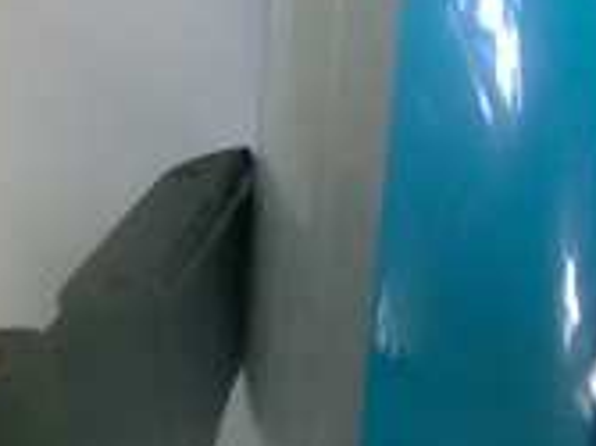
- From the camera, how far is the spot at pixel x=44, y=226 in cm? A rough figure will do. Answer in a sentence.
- It's about 13 cm away.
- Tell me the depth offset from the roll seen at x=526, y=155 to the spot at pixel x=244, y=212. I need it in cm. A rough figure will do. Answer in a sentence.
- My estimate is 3 cm.
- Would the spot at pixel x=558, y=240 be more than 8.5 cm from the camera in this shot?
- nope
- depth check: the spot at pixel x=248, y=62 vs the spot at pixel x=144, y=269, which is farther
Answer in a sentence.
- I'd go with the spot at pixel x=248, y=62.
